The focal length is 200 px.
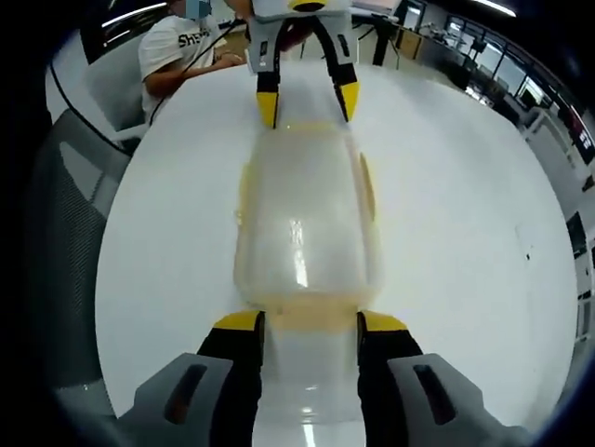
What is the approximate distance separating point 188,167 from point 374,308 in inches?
9.10

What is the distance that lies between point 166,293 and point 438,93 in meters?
0.614

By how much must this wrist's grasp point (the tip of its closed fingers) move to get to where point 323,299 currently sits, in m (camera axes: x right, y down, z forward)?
(0.003, -0.003, 0.007)

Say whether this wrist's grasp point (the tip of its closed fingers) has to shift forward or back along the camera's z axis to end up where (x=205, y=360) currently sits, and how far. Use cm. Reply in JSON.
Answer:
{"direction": "back", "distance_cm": 7.4}

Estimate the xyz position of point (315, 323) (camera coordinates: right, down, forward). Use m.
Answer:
(0.008, 0.069, 0.128)

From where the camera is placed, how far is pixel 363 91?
0.266 meters

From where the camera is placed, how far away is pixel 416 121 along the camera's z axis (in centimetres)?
23.7

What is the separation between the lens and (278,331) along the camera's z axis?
0.412 feet

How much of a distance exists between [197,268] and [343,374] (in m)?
0.141

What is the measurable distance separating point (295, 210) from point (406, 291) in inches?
4.49

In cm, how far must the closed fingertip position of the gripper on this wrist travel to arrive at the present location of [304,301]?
1.3

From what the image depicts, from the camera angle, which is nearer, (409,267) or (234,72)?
(409,267)

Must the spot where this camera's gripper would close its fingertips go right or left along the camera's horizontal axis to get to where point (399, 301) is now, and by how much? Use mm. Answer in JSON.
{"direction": "right", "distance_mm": 63}

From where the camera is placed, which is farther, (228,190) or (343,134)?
(343,134)

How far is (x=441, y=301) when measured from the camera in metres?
0.133

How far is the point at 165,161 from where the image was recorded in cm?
19.5

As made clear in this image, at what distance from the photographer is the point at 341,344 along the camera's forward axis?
4.81 inches

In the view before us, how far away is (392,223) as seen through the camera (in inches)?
6.40

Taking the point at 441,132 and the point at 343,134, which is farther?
the point at 441,132

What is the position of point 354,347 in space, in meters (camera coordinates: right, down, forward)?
(0.036, 0.088, 0.121)

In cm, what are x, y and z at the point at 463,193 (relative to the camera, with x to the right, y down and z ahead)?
(19.6, -4.1, 18.2)

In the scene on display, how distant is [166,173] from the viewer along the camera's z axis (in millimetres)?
186

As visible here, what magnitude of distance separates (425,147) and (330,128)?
12.9 centimetres

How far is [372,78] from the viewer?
0.298 meters

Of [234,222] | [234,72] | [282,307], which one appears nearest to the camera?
[282,307]

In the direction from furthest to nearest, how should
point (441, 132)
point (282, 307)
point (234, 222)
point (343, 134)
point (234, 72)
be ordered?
point (234, 72) > point (441, 132) > point (343, 134) > point (234, 222) > point (282, 307)

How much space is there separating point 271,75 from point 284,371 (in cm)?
25.0
